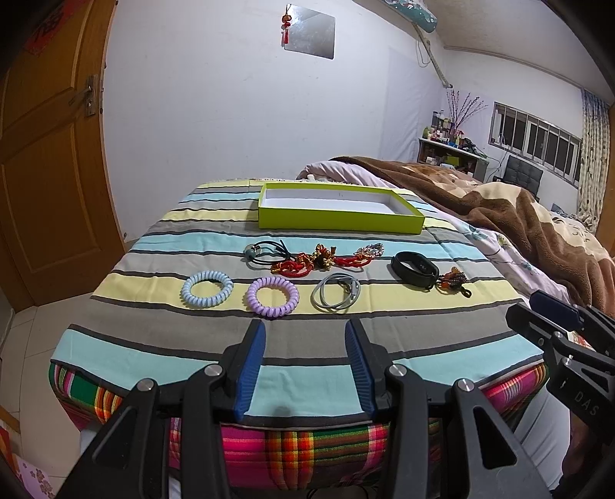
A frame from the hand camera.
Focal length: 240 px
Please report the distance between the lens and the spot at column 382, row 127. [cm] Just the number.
173.1
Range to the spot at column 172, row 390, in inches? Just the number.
2.6
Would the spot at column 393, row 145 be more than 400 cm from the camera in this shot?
No
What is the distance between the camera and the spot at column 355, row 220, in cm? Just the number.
35.2
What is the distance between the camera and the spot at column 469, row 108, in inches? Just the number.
67.8
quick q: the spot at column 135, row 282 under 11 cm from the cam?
No
